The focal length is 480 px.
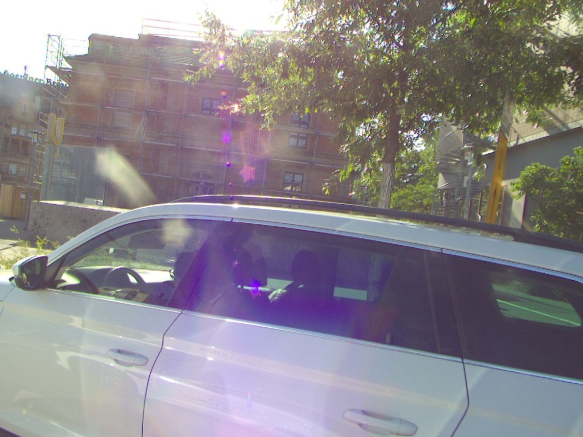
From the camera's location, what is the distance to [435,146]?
566 centimetres

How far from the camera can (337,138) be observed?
5025 millimetres

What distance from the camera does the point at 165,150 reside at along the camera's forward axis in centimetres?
3191

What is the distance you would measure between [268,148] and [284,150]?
1122mm

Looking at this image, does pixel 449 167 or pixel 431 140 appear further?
pixel 449 167

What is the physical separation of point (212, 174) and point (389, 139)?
2796 centimetres

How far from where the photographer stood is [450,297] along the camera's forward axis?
164 centimetres

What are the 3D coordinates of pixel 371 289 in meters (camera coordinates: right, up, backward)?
(0.28, -0.24, -1.76)

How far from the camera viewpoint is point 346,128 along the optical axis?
5167 mm

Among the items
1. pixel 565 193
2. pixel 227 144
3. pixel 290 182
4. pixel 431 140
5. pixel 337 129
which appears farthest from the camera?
pixel 290 182

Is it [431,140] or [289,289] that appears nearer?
[289,289]

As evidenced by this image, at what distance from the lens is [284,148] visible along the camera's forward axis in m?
33.4

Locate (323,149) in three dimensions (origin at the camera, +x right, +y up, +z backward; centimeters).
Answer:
(210, 450, -3374)

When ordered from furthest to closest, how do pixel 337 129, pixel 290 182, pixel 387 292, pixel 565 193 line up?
pixel 290 182 → pixel 565 193 → pixel 337 129 → pixel 387 292

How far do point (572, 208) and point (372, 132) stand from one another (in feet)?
60.2

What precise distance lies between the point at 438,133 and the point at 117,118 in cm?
3108

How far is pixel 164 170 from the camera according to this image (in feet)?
105

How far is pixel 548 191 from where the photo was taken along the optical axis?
74.0 ft

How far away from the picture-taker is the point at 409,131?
5199 mm

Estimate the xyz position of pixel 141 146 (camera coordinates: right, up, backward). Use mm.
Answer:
(-10244, 4730, -32315)

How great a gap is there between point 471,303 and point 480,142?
3.86 metres

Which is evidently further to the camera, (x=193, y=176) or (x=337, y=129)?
(x=193, y=176)

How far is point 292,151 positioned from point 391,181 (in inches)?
1139
